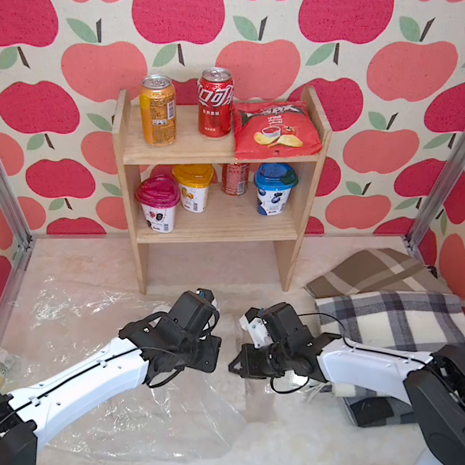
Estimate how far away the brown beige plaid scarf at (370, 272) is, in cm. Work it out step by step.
True size ≈ 29.9 cm
Edges: (312, 276), (428, 267)
Apparent size = √((428 - 312)² + (276 - 267)²) = 116 px
Focal length ≈ 410 px
Distance = focal length · true size / apparent size = 410 · 29.9 / 116 = 105.7 cm
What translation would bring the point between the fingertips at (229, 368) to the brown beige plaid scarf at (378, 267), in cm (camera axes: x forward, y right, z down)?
18.6, 41.3, -22.7
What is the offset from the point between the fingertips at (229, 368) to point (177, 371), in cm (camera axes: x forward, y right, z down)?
-18.1, -10.9, -3.6
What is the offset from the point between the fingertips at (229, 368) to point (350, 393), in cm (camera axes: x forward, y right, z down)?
-5.4, 24.8, 3.9
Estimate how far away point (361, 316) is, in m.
0.95
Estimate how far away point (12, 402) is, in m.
0.46
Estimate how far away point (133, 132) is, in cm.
82.1
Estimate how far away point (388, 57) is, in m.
0.89
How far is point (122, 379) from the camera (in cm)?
54.4
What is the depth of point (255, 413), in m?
0.90
